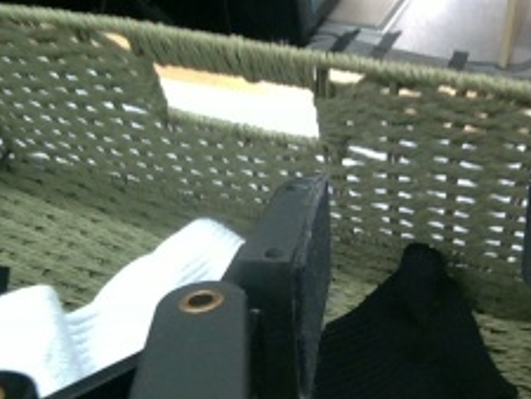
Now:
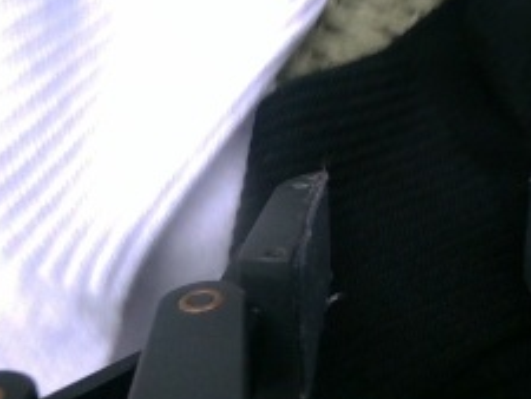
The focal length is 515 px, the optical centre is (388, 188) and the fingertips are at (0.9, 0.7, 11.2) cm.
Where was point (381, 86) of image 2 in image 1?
[348, 328]
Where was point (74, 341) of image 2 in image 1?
out of view
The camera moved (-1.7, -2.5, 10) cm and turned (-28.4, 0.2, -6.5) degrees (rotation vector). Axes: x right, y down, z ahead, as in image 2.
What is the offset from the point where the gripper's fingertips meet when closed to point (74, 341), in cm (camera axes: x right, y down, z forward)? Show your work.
Match in image 1: out of view, so can't triangulate
Depth by eye: about 12.7 cm
Right of the camera = (x - centre x) * depth / focal length = (74 - 388) * 12.7 / 515 = -7.7 cm
Down from the camera = (y - centre y) * depth / focal length = (341 - 188) * 12.7 / 515 = 3.8 cm
From the fingertips = (right, down, depth) - fingertips = (-7.7, 3.8, 12.7) - (0.9, 0.7, 11.2) = (-8.6, 3.1, 1.5) cm
Would the fingertips close on that exact spot? no
